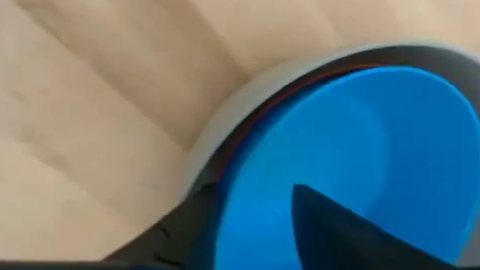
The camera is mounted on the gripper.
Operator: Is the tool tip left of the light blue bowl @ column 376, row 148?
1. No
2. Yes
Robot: 2. Yes
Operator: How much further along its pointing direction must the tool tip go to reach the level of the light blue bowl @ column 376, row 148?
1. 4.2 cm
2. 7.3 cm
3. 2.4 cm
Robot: 1. 4.2 cm
